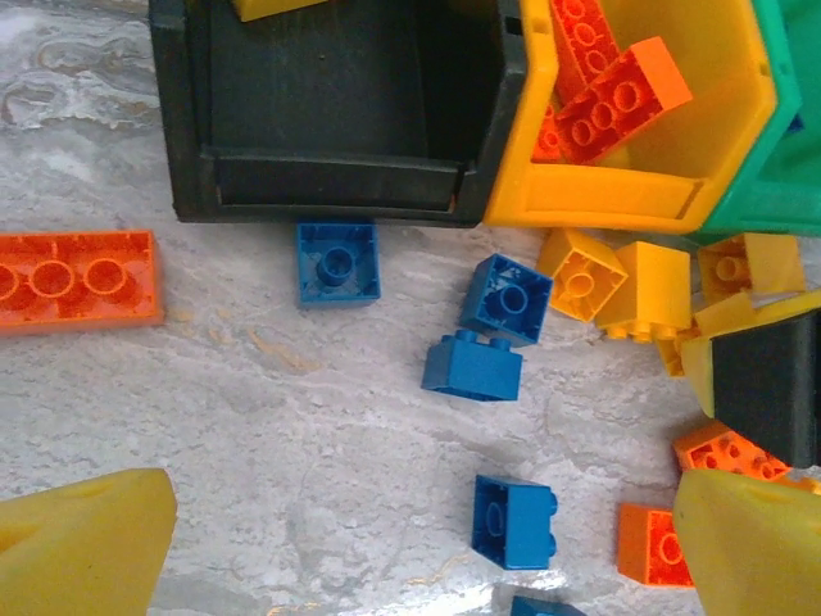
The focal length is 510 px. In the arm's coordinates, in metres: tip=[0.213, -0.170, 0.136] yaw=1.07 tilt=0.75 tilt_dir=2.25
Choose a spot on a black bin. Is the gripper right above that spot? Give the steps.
Black bin: pixel (334, 116)
Going straight down, the gripper lands at: (324, 459)
Offset right in the picture ≈ -0.003 m
Offset up in the picture ≈ 0.153 m
Picture right, in the arm's axes = (cos(yaw), sin(yaw)) = (cos(1.07), sin(1.07)) = (0.480, 0.877)
Picture up, in the arm's axes = (-sin(yaw), cos(yaw)) = (-0.877, 0.480)
Move = offset right × picture right + offset up × picture up = -0.003 × (0.480, 0.877) + 0.153 × (-0.877, 0.480) = (-0.136, 0.071) m
Goal = tip + move = (0.213, -0.170) + (-0.136, 0.071) = (0.077, -0.099) m
Length of the move = √((-0.136)² + 0.071²) = 0.153 m
Lined up (within 0.02 m)? 0.153 ≥ 0.02, so no
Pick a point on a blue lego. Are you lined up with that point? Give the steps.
Blue lego: pixel (513, 520)
Going straight down, the gripper lands at: (324, 459)
Offset right in the picture ≈ 0.069 m
Offset up in the picture ≈ -0.022 m
Picture right, in the arm's axes = (cos(yaw), sin(yaw)) = (cos(1.07), sin(1.07)) = (0.480, 0.877)
Picture up, in the arm's axes = (-sin(yaw), cos(yaw)) = (-0.877, 0.480)
Move = offset right × picture right + offset up × picture up = 0.069 × (0.480, 0.877) + (-0.022) × (-0.877, 0.480) = (0.052, 0.050) m
Goal = tip + move = (0.213, -0.170) + (0.052, 0.050) = (0.265, -0.120) m
Length of the move = √(0.052² + 0.050²) = 0.072 m
Lined up (within 0.02 m)? 0.072 ≥ 0.02, so no
